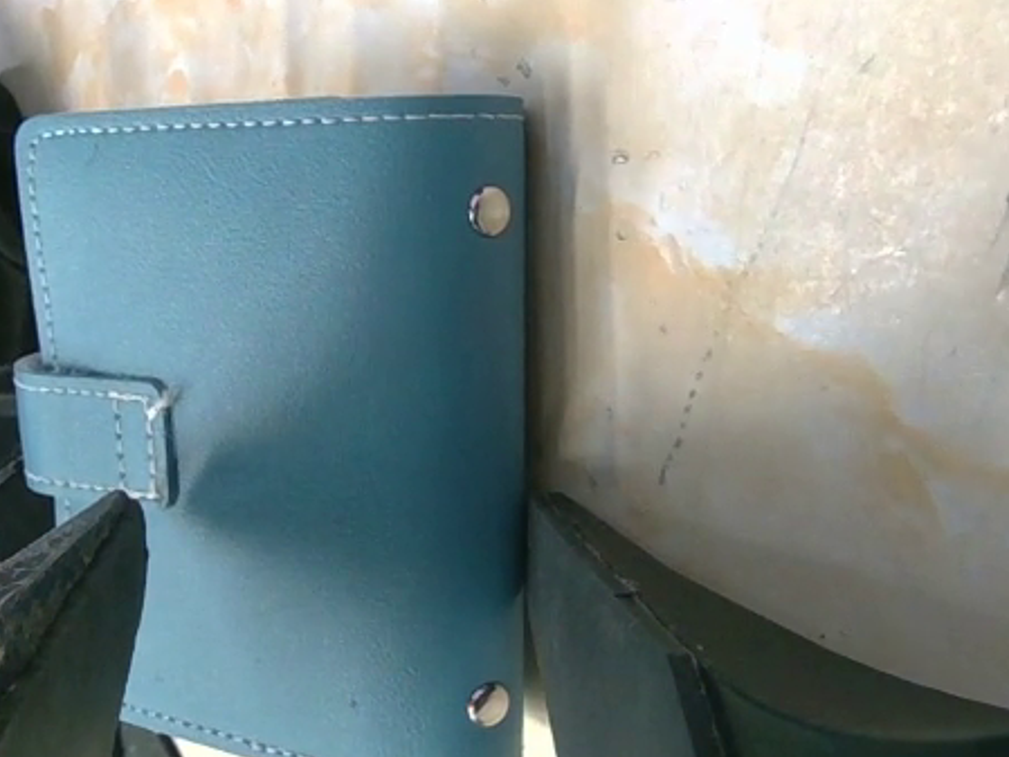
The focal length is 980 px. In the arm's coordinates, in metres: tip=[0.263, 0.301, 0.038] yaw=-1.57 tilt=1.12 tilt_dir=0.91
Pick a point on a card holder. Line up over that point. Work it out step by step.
Card holder: at (270, 385)
Where the gripper would land: (341, 508)
Error right in the picture ≈ -0.006 m
Error up in the picture ≈ 0.020 m
Picture right, in the arm's axes = (cos(yaw), sin(yaw)) = (cos(-1.57), sin(-1.57)) = (0.001, -1.000)
Picture up, in the arm's axes = (-sin(yaw), cos(yaw)) = (1.000, 0.001)
Move = error right * picture right + error up * picture up = -0.006 * (0.001, -1.000) + 0.020 * (1.000, 0.001) = (0.020, 0.006) m
New position = tip + move = (0.263, 0.301) + (0.020, 0.006) = (0.283, 0.307) m
Distance to move = sqrt(0.020^2 + 0.006^2) = 0.021 m
Lined up already (within 0.02 m)? 0.021 >= 0.02, so no
